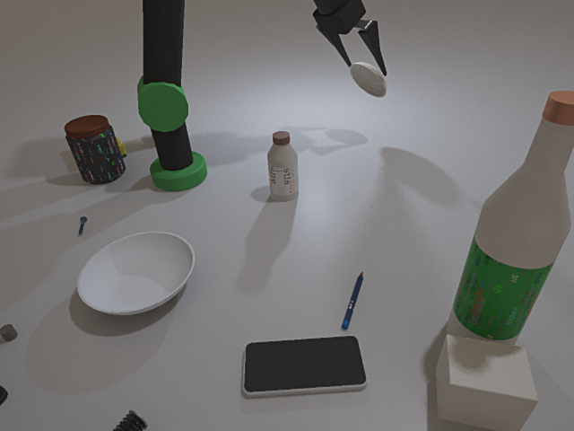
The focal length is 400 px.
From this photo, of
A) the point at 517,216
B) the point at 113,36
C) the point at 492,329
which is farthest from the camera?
the point at 113,36

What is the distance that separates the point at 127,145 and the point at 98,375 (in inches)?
24.41

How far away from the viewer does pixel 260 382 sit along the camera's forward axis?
1.488 feet

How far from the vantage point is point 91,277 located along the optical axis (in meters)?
0.578

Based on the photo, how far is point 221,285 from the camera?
0.585 m

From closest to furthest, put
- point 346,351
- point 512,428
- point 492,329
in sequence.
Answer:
point 512,428, point 492,329, point 346,351

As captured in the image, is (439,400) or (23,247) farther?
(23,247)

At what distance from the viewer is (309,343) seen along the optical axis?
1.610 feet

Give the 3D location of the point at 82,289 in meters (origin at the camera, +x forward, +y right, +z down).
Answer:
(0.549, -0.278, 0.101)

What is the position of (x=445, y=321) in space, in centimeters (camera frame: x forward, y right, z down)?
(51.6, 20.3, 13.6)

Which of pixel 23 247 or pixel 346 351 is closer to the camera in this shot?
pixel 346 351

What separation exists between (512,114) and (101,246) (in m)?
0.974

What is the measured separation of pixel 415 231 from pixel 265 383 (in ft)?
1.163

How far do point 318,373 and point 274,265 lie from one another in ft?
0.640

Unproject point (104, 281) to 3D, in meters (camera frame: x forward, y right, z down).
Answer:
(0.588, -0.266, 0.096)

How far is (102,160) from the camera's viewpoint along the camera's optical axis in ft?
2.609

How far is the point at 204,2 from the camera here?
8.195 feet

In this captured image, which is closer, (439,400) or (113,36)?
(439,400)

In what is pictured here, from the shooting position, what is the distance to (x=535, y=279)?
38.9 cm

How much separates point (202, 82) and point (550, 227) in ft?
3.814

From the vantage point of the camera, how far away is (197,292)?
0.577 m

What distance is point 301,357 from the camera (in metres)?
0.475

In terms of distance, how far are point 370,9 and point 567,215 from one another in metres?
2.035
